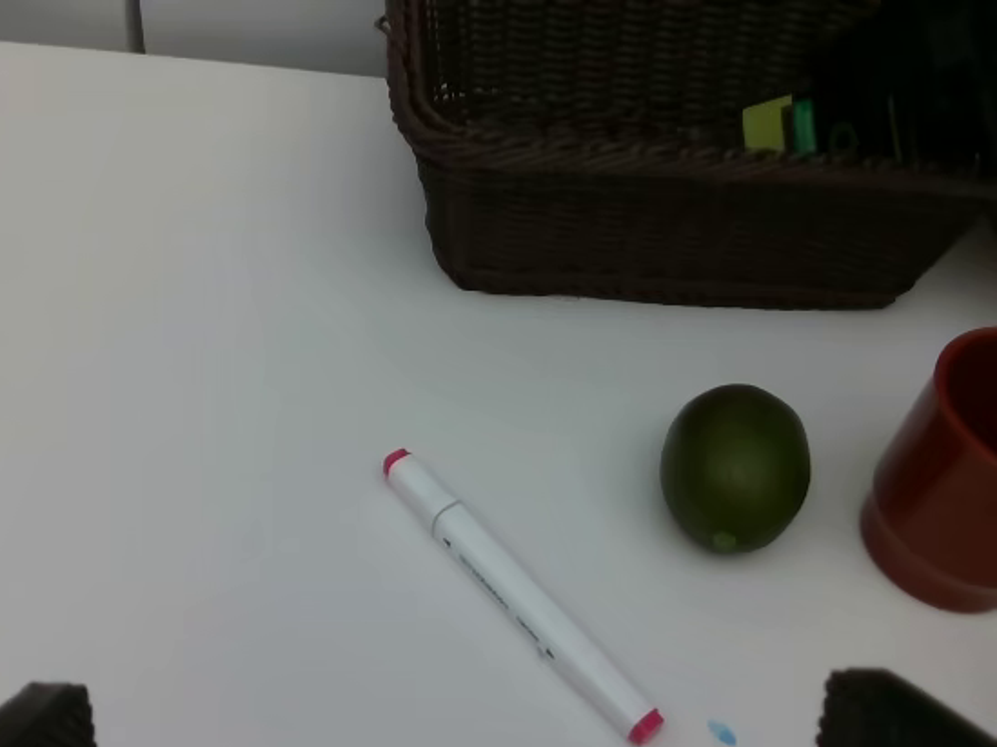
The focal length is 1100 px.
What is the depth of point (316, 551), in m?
0.459
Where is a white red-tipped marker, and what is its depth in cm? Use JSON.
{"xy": [522, 597], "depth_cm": 44.1}
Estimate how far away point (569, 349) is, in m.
0.552
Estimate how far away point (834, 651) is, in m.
0.457
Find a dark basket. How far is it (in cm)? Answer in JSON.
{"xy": [654, 237], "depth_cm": 51.7}
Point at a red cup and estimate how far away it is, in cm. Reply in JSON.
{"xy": [941, 484], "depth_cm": 41.4}
